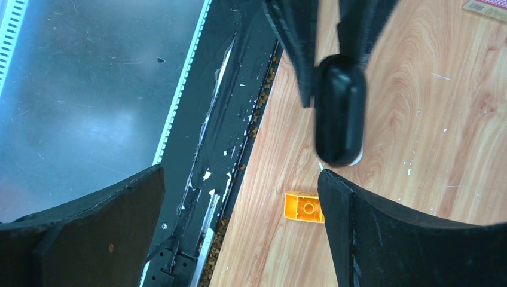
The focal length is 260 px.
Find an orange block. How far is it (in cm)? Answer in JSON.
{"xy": [304, 208], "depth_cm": 32.4}
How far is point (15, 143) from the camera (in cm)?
45.8
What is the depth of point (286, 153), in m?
0.37
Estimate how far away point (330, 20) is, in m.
0.36
